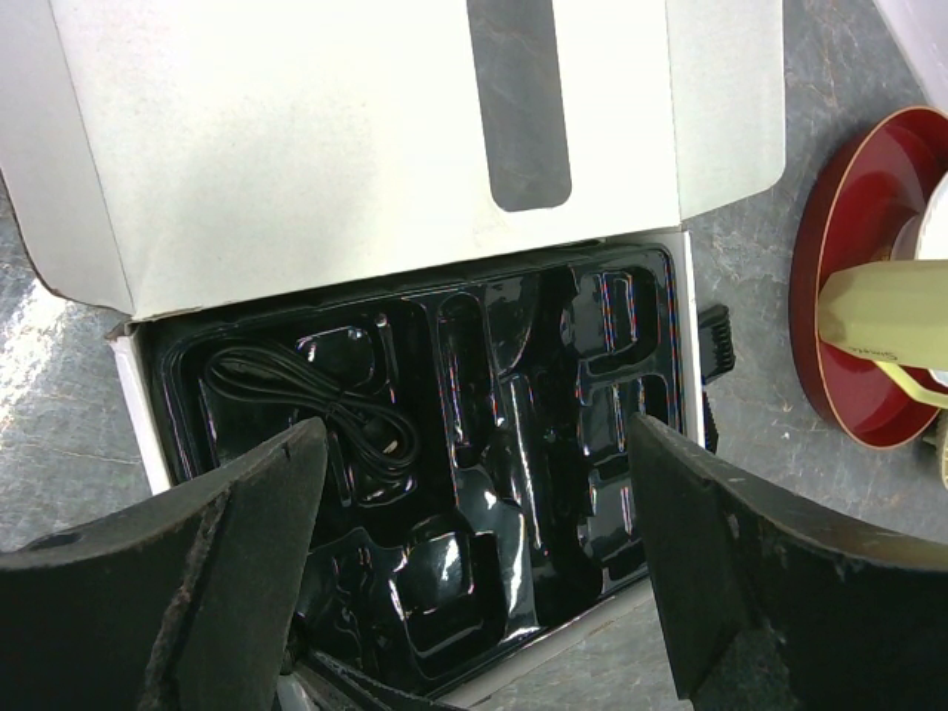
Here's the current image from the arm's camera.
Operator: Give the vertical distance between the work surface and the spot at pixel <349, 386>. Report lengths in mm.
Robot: about 26 millimetres
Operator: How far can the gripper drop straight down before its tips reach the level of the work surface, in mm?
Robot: about 154 millimetres
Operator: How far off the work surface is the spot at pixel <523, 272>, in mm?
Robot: about 49 millimetres
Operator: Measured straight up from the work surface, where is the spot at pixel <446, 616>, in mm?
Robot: about 43 millimetres
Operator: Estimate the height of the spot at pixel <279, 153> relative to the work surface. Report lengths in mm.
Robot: about 61 millimetres
